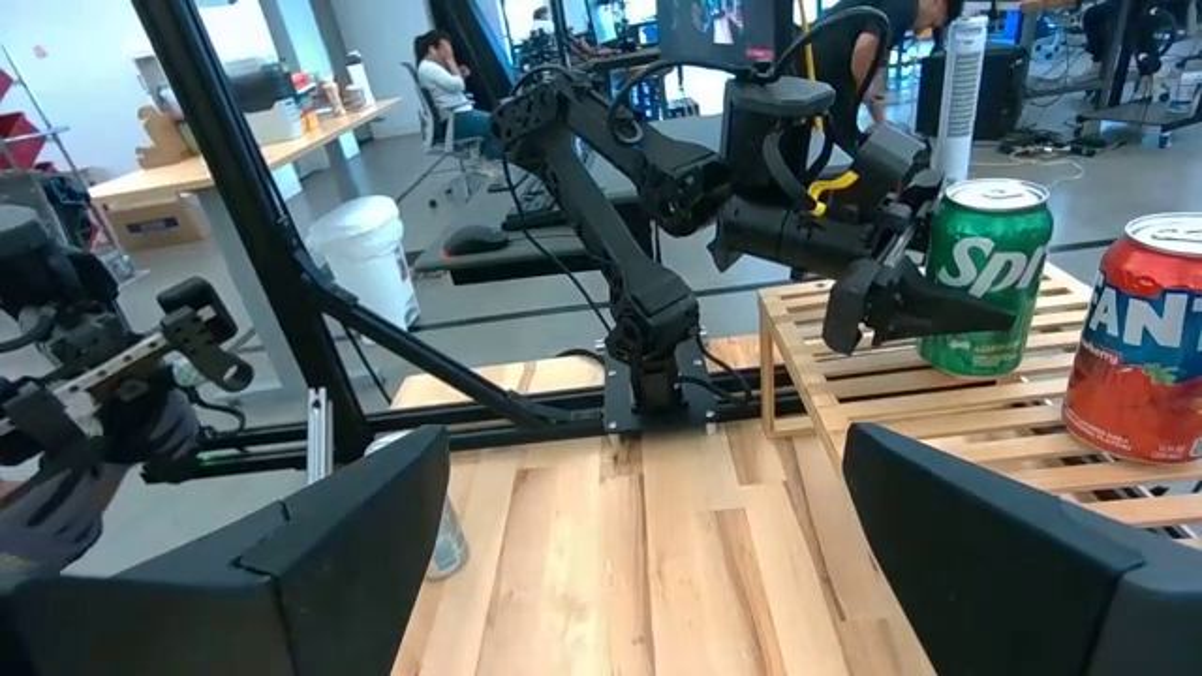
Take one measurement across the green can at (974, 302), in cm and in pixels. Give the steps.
Real span ≈ 12.8 cm
Edge pixels: (958, 373), (1004, 178)
Apparent span = √((1004 − 958)² + (373 − 178)²) = 200 px
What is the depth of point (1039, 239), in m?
0.351
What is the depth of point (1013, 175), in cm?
350.9
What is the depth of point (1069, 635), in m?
0.062
